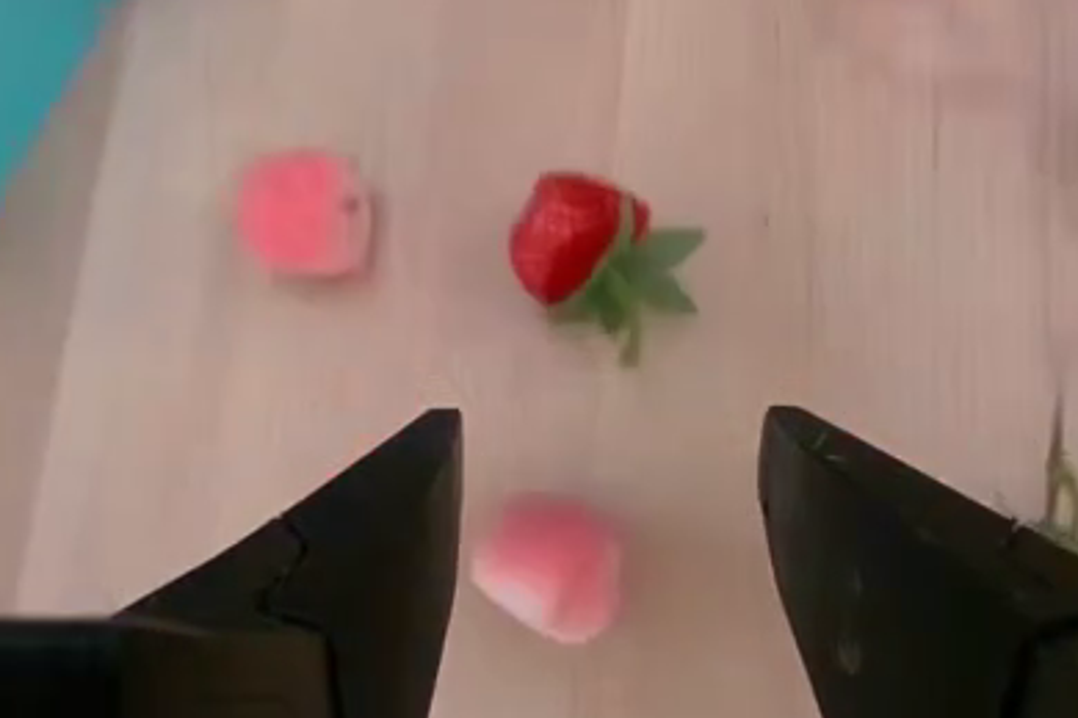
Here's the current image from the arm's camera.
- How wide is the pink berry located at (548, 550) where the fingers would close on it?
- 3.0 centimeters
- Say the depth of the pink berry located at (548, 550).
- 17.7 centimeters
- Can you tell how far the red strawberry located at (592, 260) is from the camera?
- 18.8 centimeters
